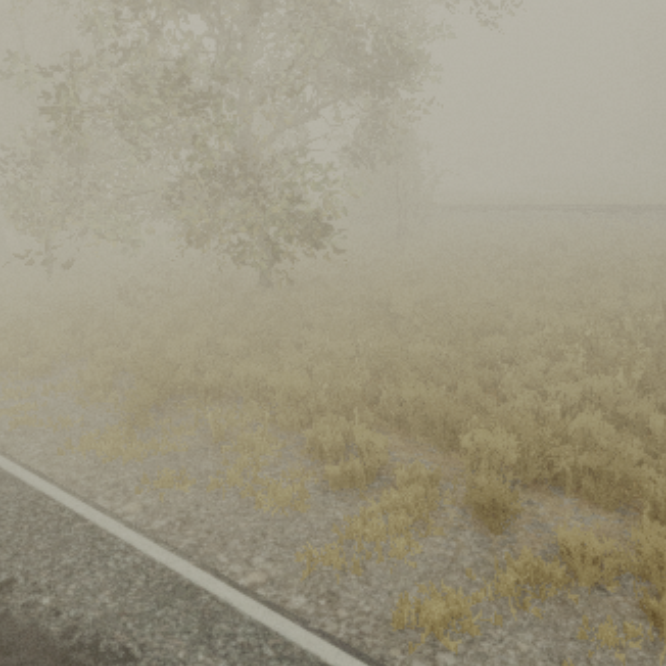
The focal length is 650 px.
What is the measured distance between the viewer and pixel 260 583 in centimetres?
628

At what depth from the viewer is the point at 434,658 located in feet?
17.6

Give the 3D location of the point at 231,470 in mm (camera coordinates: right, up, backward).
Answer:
(-1228, -1589, -8308)

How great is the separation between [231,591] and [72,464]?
373 centimetres

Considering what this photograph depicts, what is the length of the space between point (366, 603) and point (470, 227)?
23754 mm

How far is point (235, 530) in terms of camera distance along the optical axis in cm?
716

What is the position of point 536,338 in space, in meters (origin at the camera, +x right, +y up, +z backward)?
(3.53, -0.01, -11.58)

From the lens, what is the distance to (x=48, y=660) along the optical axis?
17.1 feet

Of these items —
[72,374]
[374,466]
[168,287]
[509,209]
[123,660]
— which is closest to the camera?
[123,660]

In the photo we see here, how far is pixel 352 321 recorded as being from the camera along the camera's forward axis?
14.7m

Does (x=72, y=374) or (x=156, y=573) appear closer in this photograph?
(x=156, y=573)

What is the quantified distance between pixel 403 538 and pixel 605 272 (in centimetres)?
1324

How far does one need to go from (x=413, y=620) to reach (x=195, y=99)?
8.80 m

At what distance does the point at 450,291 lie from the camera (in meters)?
16.6

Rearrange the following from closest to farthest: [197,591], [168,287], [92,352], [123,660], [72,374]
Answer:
[123,660] < [197,591] < [72,374] < [92,352] < [168,287]

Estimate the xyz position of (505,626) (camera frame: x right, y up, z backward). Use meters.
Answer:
(1.36, -2.25, -5.68)

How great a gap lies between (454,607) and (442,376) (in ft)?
16.6

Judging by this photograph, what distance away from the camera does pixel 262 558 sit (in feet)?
21.8

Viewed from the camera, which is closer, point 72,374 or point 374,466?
point 374,466

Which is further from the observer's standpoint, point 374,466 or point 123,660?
point 374,466

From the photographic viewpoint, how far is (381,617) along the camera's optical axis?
584 cm
